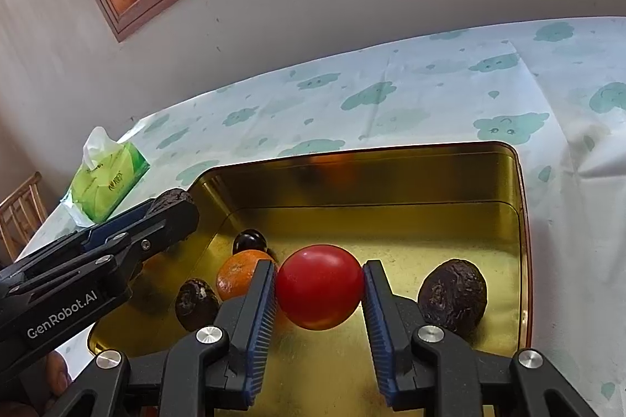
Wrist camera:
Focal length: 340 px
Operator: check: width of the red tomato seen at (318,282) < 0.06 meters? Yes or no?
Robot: yes
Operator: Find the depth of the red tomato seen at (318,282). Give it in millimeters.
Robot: 105 millimeters
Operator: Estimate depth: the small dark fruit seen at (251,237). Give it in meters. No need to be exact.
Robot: 0.23 meters
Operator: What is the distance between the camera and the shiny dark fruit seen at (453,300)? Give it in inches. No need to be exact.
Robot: 5 inches
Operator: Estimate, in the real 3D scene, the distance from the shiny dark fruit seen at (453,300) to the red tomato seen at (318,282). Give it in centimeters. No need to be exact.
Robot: 7 centimeters
